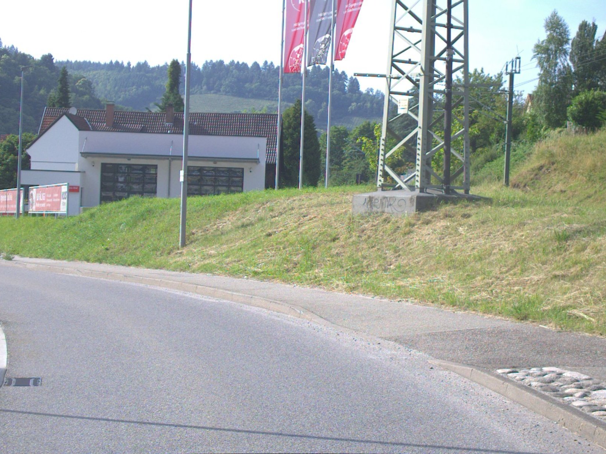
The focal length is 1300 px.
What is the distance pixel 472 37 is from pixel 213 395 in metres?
16.7

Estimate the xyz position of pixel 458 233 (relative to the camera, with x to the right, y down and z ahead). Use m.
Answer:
(2.70, 0.11, 22.55)

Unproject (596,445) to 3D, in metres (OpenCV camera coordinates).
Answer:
(1.81, 1.34, 8.03)

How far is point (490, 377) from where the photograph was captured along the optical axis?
35.8 ft

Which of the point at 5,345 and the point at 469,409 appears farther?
the point at 5,345

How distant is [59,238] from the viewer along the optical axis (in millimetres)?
39094

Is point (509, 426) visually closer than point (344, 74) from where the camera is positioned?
Yes

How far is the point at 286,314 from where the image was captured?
1745cm

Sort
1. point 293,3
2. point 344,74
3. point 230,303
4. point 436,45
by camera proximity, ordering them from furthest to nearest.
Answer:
point 293,3 → point 344,74 → point 436,45 → point 230,303

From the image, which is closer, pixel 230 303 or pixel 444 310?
pixel 444 310

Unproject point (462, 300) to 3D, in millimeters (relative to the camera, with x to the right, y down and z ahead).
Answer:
(2152, 993, 17533)

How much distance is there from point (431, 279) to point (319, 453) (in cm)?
1212

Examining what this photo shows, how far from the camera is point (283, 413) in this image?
9151 mm

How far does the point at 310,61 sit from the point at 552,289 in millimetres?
25253

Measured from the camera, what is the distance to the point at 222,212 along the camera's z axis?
32.0m

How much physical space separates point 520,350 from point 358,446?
491 cm

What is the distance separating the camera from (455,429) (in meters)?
8.63

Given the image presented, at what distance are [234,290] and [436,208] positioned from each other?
4897 millimetres

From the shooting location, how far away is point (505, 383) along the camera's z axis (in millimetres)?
10387

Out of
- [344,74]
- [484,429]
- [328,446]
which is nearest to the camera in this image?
[328,446]

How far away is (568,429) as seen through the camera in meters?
8.57

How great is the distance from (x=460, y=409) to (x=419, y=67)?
16488 millimetres

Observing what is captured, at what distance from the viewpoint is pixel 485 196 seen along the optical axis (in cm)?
2506
